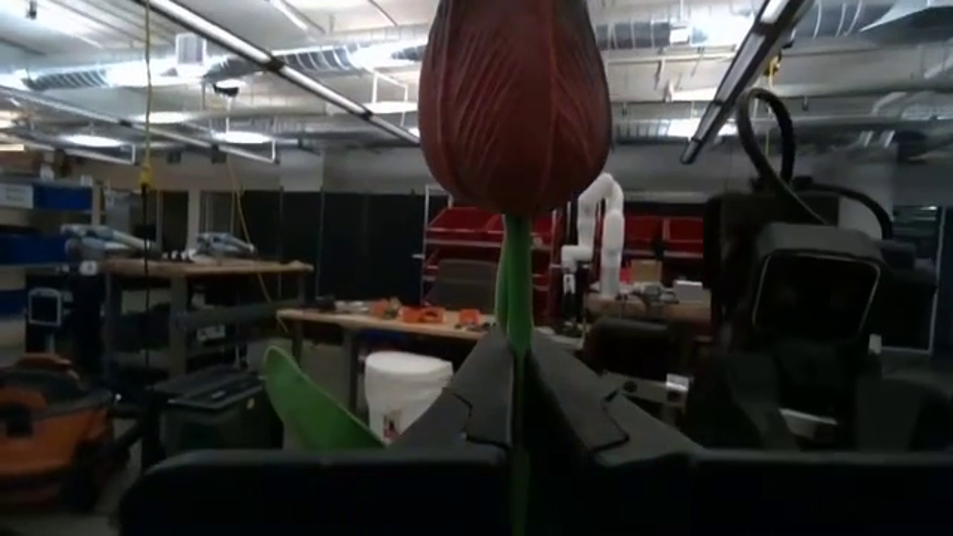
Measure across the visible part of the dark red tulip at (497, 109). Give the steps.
True size ~ 3.7 cm
Opposite edges: (419, 109), (609, 109)
Size in pixels = 609 - 419 = 190 px
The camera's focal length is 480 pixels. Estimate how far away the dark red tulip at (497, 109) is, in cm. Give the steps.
Distance = focal length * true size / size in pixels = 480 * 3.7 / 190 = 9.3 cm
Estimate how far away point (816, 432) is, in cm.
19.4
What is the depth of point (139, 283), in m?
3.24
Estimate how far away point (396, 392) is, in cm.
225.8
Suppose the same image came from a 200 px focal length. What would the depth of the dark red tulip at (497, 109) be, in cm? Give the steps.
Distance = focal length * true size / size in pixels = 200 * 3.7 / 190 = 3.9 cm
